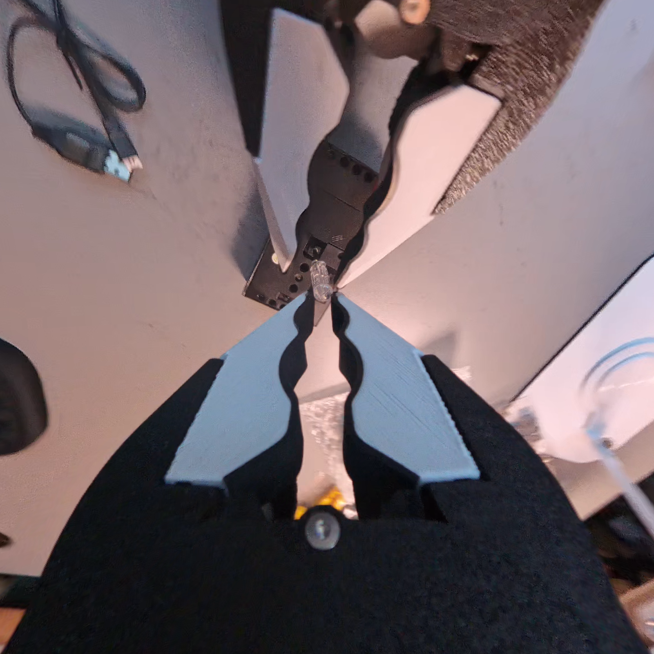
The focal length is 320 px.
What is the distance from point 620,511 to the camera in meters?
1.61

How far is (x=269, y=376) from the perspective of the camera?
8.8 cm

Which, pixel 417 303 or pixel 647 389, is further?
pixel 647 389

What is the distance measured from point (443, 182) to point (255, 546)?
0.399ft

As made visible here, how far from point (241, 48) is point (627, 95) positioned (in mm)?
236

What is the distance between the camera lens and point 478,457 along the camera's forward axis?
0.07 meters

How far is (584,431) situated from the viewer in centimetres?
34.3

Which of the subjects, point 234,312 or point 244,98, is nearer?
point 244,98

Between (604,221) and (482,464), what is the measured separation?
0.845 feet

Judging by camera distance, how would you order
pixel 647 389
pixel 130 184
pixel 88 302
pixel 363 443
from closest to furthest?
pixel 363 443, pixel 130 184, pixel 88 302, pixel 647 389

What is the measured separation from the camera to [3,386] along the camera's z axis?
9.11 inches

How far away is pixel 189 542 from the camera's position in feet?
0.16

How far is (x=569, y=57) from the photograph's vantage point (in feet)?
0.28

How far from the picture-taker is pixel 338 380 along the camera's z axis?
0.28 meters

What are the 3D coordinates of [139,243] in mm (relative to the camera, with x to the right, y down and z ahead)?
(-125, -55, 209)

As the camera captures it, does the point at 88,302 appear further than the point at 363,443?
Yes

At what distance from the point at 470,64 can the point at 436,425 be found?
0.10m

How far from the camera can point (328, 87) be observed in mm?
96

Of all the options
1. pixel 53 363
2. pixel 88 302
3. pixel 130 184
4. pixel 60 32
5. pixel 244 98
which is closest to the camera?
pixel 244 98

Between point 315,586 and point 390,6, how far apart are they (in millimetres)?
124

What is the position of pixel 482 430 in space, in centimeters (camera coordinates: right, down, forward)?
(3.6, 2.4, 7.3)

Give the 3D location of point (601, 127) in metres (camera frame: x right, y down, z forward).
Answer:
(0.172, -0.124, 0.199)

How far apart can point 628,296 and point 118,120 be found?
0.38 m
